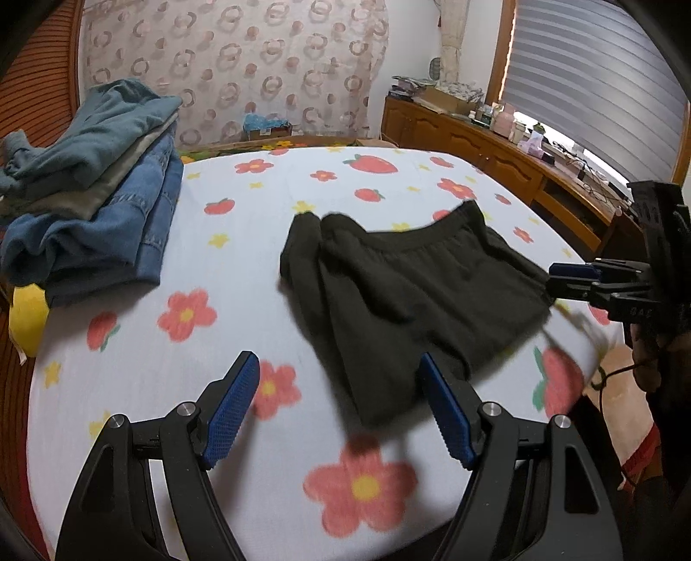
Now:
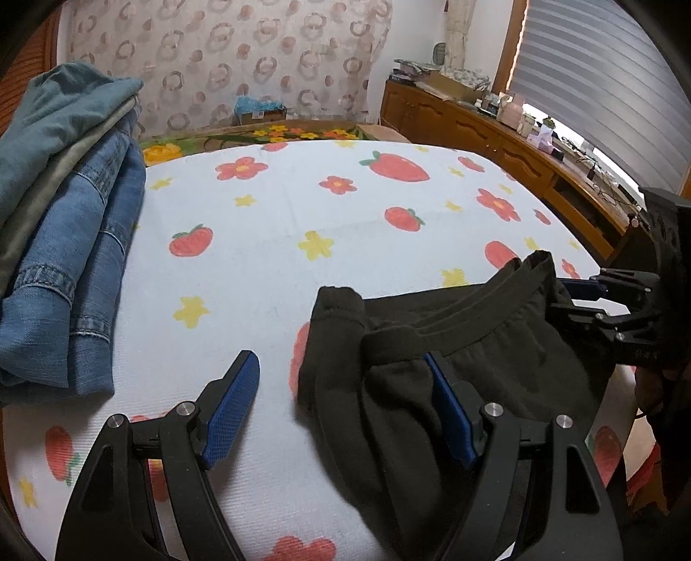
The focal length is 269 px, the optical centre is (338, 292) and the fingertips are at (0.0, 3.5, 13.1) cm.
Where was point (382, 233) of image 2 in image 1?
[351, 202]
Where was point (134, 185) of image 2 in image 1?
[177, 171]
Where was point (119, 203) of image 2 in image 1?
[169, 182]
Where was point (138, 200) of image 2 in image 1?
[179, 183]
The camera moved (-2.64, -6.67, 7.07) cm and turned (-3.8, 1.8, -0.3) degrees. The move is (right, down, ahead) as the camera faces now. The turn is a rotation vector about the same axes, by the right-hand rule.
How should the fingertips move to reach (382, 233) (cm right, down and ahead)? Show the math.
Match in image 1: (351, 202)
Lens distortion: small
Without the rotation = (351, 202) rotated by (3.8, -1.8, 0.3) degrees = (343, 182)
Disparity in y = 182 - 233 = -51 px
Pixels from centre = 182 - 292 = -110 px
Depth = (focal length * move down - pixels from centre * move ahead) / disparity = (269 * (-6.67) - (-110) * 7.07) / (-51) = (-1794.23 - (-777.7)) / (-51) = -1016.53 / (-51) = 19.9 cm
Right of the camera: about 3.3 cm
Down from the camera: about -4.5 cm
Offset = (right, down, depth) - fingertips = (3.3, -4.5, 19.9) - (0.0, 3.5, 13.1) = (3.3, -8.0, 6.8) cm
If I closed now, would that point be between the fingertips? no
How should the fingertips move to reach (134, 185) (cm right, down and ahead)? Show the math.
Match in image 1: (177, 171)
Lens distortion: too large to triangulate
Depth by eye: about 15.5 cm
Right of the camera: about -16.3 cm
Down from the camera: about -8.6 cm
Offset = (right, down, depth) - fingertips = (-16.3, -8.6, 15.5) - (0.0, 3.5, 13.1) = (-16.3, -12.1, 2.4) cm
If I closed now, would that point be between the fingertips? no
